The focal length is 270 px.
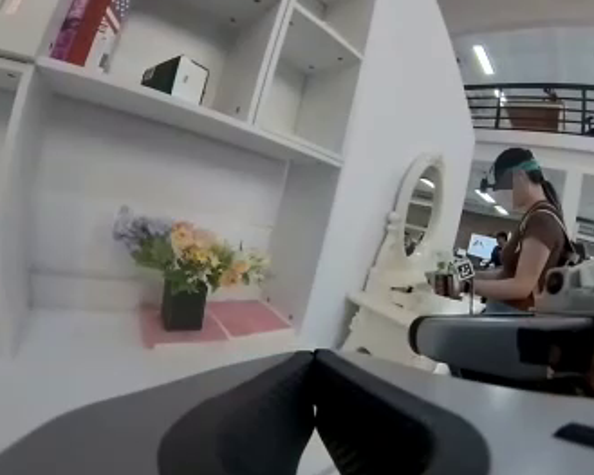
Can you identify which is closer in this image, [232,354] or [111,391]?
[111,391]

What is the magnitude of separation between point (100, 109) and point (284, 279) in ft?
2.29

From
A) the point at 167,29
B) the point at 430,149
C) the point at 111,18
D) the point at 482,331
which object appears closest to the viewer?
the point at 482,331

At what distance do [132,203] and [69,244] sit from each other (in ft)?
0.63

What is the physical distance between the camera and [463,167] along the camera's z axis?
6.432ft

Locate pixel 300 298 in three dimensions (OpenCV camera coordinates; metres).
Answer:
(0.010, 0.185, 0.808)

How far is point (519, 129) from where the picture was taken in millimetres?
3154

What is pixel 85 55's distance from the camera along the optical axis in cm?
36.7

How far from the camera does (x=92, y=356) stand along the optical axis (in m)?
0.46

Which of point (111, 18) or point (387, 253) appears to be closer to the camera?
point (111, 18)

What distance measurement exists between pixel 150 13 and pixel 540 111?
498.0 centimetres

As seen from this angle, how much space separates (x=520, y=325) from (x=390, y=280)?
1.28 m

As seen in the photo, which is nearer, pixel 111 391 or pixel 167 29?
pixel 111 391

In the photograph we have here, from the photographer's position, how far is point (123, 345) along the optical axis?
0.53 meters

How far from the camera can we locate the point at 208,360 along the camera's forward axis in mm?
571

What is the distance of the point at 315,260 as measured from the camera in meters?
0.78

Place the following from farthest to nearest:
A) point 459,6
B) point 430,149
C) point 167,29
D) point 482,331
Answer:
point 459,6
point 430,149
point 167,29
point 482,331

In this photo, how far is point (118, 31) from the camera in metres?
0.39

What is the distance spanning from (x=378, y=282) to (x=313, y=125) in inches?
34.23

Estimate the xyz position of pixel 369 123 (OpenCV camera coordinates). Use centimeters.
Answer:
(31.5, -50.2, 111.4)

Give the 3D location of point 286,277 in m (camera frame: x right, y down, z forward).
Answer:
(-0.035, 0.127, 0.861)

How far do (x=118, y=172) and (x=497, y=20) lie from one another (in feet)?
18.00

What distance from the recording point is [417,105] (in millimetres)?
1339
